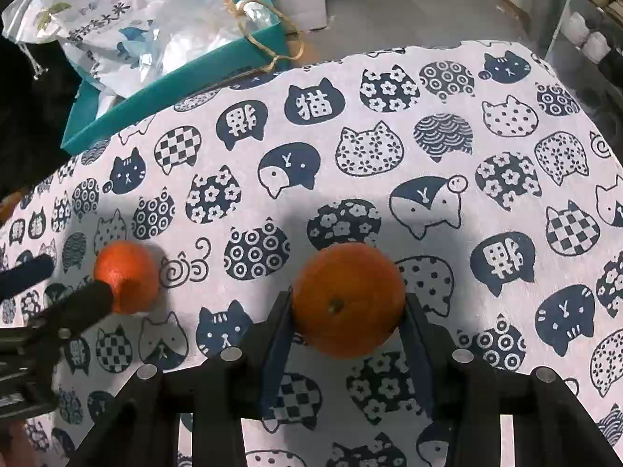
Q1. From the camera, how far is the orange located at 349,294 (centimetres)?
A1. Around 10.1 cm.

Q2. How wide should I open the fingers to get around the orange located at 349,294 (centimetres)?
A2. 4.3 cm or so.

